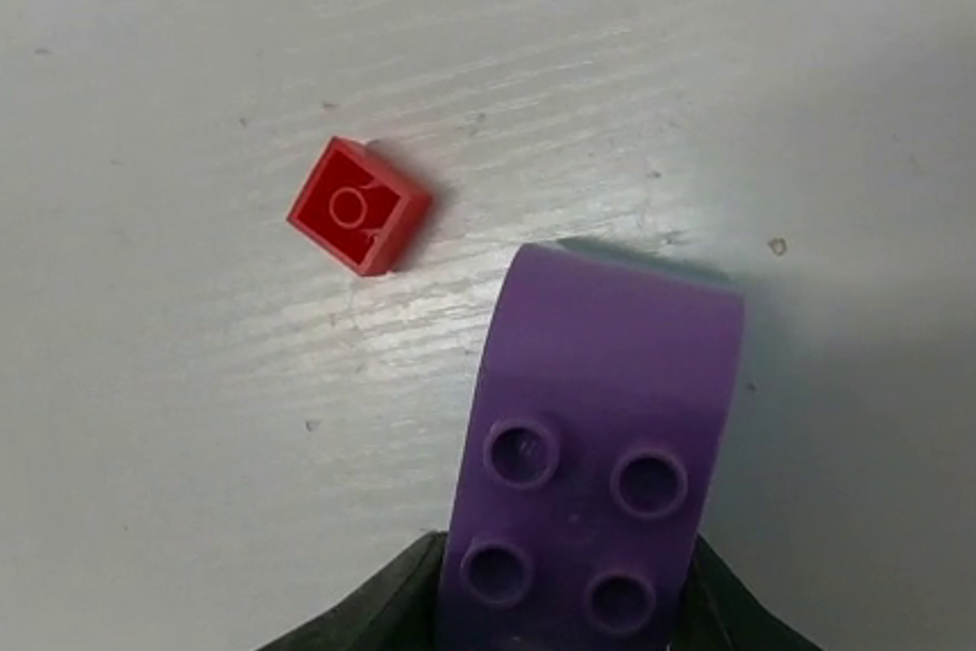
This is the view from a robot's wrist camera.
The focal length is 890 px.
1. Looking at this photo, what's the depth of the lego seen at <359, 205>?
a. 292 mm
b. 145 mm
b.
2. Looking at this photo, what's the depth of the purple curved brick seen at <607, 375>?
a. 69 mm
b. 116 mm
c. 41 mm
b.
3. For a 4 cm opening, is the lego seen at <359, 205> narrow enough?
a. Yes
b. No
a.
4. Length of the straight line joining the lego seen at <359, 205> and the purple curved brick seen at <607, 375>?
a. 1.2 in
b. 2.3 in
b.
